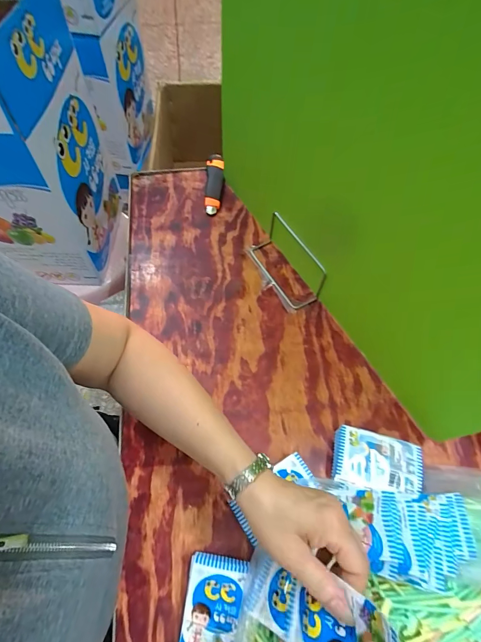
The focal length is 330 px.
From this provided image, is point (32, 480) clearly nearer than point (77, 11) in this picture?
Yes

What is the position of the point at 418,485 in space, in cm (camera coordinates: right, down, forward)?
(22.1, 20.6, 42.1)

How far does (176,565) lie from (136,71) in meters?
1.273

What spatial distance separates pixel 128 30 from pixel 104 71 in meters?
0.209

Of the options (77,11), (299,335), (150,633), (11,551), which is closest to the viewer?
(11,551)

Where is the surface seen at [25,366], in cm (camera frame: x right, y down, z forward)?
(-14.8, 3.2, 22.0)

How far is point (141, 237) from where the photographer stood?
636 mm

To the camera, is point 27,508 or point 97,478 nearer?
point 27,508

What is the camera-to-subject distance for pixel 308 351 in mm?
531

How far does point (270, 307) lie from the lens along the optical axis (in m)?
0.566

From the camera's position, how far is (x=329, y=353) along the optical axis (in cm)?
53.1

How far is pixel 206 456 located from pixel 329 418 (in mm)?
231

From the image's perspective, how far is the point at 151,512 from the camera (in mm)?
407

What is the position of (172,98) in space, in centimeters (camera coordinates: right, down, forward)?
(-22.7, -73.6, 111.2)

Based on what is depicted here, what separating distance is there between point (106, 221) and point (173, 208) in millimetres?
247

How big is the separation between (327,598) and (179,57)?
2924mm

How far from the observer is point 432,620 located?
326 millimetres

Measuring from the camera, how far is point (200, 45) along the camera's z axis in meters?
2.301

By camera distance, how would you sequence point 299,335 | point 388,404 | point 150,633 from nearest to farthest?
point 150,633
point 388,404
point 299,335

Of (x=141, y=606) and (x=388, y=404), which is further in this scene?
(x=388, y=404)

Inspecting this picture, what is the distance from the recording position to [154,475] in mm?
428

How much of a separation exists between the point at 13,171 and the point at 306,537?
0.664 metres

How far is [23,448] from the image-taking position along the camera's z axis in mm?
195
